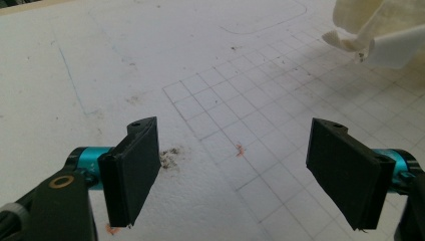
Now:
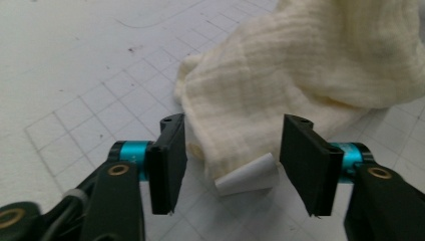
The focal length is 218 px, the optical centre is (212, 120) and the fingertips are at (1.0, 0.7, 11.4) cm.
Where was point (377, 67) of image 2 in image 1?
out of view
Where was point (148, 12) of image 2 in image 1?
[244, 23]
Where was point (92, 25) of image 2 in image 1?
[202, 27]
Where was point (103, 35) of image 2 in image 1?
[211, 35]
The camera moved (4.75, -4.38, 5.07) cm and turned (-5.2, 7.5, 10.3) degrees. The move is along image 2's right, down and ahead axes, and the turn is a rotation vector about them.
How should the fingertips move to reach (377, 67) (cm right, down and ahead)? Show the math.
Match in image 1: out of view, so can't triangulate
Estimated depth ≈ 11.2 cm
Right of the camera = (x - centre x) · depth / focal length = (377 - 212) · 11.2 / 218 = 8.5 cm
Down from the camera = (y - centre y) · depth / focal length = (67 - 120) · 11.2 / 218 = -2.7 cm
From the fingertips = (right, down, depth) - fingertips = (8.5, -2.7, 11.2) - (1.0, 0.7, 11.4) = (7.5, -3.4, -0.2) cm
Is that point where the fingertips would close? no
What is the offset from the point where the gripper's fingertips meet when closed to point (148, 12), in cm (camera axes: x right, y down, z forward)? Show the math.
Match in image 1: (244, 23)
Lens distortion: small
Without the rotation = (244, 23) rotated by (5.2, -7.5, -10.3) degrees = (196, -3)
Shift in x = 196 - 148 = 48 px
Pixels from centre = 196 - 212 = -16 px
Depth = (focal length · move right - pixels from centre · move ahead) / shift = (218 · 4.75 - (-16) · 5.07) / 48 = (1035.5 - (-81.12)) / 48 = 1116.62 / 48 = 23.3 cm
Right of the camera = (x - centre x) · depth / focal length = (148 - 212) · 23.3 / 218 = -6.8 cm
Down from the camera = (y - centre y) · depth / focal length = (12 - 120) · 23.3 / 218 = -11.5 cm
From the fingertips = (right, down, depth) - fingertips = (-6.8, -11.5, 23.3) - (1.0, 0.7, 11.4) = (-7.8, -12.2, 11.9) cm
Is that point where the fingertips would close? no
